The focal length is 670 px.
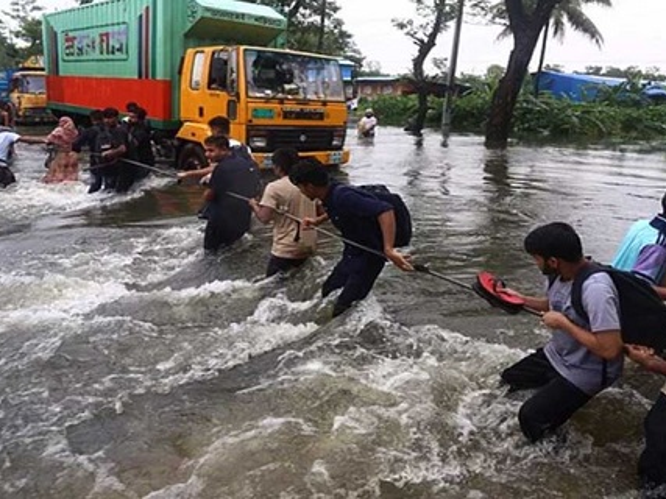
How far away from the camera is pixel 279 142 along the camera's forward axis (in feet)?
36.1

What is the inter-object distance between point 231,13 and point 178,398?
9419 millimetres

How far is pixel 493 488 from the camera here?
11.0ft

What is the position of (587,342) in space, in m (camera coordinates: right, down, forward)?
(1.07, 0.39, 2.92)

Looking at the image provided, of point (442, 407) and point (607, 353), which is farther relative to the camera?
point (442, 407)

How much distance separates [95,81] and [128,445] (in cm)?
1402

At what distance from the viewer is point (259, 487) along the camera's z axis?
329 centimetres

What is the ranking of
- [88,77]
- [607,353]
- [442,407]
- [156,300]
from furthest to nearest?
[88,77]
[156,300]
[442,407]
[607,353]

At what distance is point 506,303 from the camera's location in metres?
3.55

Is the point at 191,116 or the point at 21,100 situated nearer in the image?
the point at 191,116

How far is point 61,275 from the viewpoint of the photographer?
22.1 ft

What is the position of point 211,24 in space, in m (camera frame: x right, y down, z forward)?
(-2.19, -4.06, 11.97)

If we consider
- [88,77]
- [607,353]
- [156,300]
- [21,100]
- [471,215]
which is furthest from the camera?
[21,100]

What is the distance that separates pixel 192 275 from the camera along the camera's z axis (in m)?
6.91

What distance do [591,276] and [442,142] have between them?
2001 cm

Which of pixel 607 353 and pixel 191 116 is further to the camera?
pixel 191 116

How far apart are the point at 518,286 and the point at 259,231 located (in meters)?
3.41

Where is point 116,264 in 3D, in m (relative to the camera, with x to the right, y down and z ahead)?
(-2.39, 0.16, 7.24)

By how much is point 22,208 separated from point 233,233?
4676 millimetres

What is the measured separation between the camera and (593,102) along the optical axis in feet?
107

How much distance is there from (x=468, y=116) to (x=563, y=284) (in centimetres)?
2819

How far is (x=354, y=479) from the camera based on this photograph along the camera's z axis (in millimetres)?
3390

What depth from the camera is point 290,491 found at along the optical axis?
3267mm
